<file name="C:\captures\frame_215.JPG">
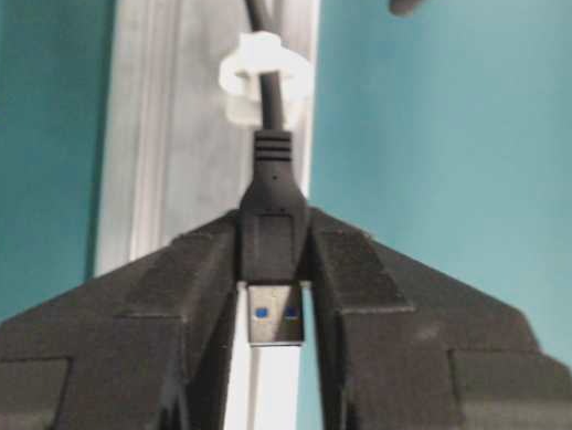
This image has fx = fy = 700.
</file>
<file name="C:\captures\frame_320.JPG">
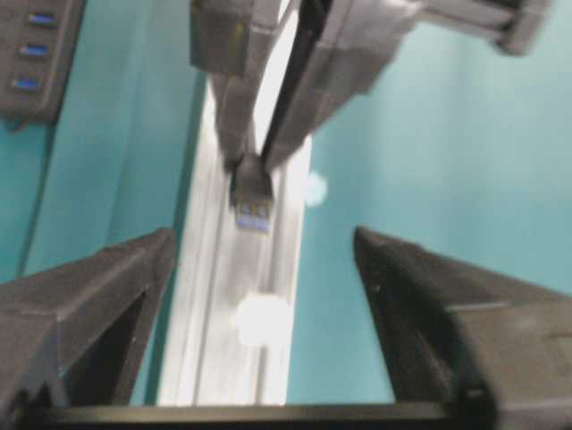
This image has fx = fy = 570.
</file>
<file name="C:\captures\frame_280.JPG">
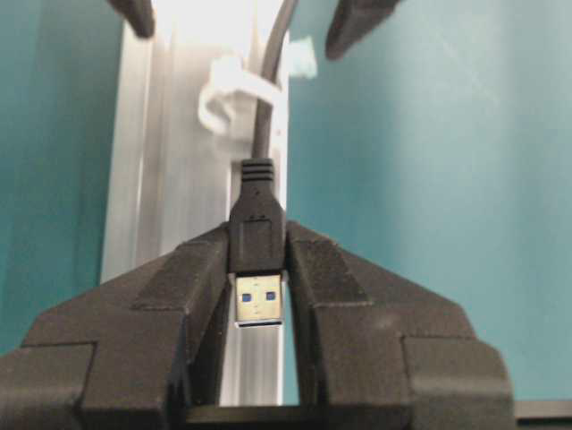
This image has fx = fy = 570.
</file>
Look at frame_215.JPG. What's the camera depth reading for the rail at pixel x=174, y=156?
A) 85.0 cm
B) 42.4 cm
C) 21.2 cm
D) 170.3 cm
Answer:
C
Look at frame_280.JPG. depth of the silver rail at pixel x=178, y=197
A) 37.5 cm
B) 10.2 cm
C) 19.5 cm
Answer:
C
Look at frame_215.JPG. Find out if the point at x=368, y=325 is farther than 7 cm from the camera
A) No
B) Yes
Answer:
B
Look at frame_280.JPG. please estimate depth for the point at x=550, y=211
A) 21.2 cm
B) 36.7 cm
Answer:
A
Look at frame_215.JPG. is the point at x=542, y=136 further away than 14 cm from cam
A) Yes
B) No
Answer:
A
